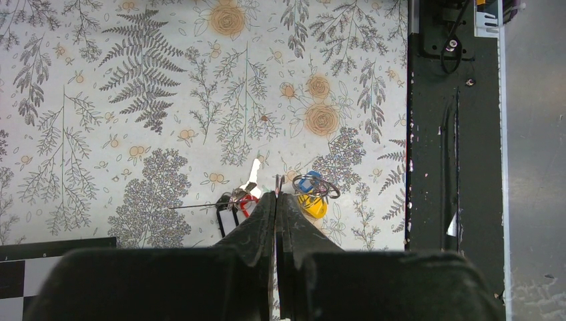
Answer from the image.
Give me the depth of the spot at pixel (518, 211). (in millimetres)
353mm.
depth from camera for the spot at pixel (212, 139)
(in millimetres)
337mm.
Which one's further back, the spot at pixel (193, 165) or the spot at pixel (383, 257)?
The spot at pixel (193, 165).
Range to the spot at pixel (360, 160) (millimetres)?
348mm.
I want to know how far the spot at pixel (18, 256) is from the camera. (in millimetres)
288mm.
